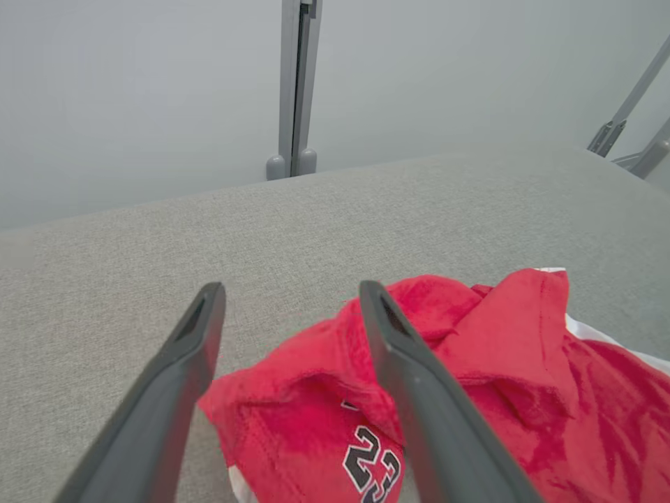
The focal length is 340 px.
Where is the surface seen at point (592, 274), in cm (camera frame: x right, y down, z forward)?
(23.8, 2.1, 34.1)

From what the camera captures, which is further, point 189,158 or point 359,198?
point 189,158

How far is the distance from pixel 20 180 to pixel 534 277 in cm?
67.6

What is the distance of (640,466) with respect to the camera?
0.587 ft

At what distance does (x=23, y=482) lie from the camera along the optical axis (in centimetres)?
16.3

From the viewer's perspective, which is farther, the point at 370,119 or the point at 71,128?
the point at 370,119

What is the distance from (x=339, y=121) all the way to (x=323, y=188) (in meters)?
0.345

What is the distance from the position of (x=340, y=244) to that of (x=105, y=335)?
202 millimetres

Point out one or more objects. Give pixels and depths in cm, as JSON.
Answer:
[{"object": "garment", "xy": [483, 391], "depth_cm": 20.3}]

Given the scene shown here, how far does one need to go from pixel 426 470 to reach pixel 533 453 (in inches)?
6.67

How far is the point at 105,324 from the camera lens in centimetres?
23.3

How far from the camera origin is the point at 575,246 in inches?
14.49

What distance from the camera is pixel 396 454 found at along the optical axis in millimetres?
178

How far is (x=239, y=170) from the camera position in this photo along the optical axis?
0.653 meters

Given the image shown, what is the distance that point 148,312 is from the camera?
0.801 feet

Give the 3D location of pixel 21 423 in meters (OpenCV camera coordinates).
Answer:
(-0.181, 0.101, 0.181)

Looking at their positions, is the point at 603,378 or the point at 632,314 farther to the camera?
the point at 632,314

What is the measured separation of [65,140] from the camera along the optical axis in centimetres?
47.2
